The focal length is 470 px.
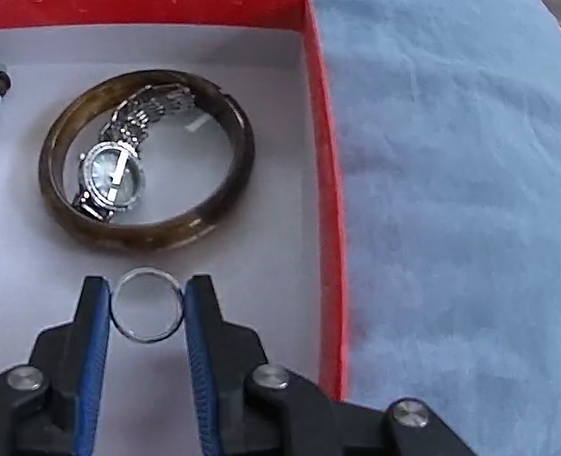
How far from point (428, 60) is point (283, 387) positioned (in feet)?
0.55

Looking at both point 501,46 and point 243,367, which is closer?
point 243,367

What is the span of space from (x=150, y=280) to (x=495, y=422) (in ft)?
0.40

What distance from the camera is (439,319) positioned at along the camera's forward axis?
143mm

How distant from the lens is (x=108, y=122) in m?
0.16

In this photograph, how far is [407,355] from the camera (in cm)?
13.6

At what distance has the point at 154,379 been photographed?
5.00 inches

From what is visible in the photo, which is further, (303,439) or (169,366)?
(169,366)

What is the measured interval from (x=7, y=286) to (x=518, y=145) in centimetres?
20.7

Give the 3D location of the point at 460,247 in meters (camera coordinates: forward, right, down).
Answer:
(0.155, 0.064, 0.008)

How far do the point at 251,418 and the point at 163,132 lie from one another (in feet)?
0.37

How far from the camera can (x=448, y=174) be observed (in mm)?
168

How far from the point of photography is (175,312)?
0.14 m

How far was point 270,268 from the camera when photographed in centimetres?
14.6

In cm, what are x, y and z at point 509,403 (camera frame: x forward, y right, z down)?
(13.2, 7.8, 5.7)

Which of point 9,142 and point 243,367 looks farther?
point 9,142

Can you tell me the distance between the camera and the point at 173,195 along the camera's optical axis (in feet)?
0.50
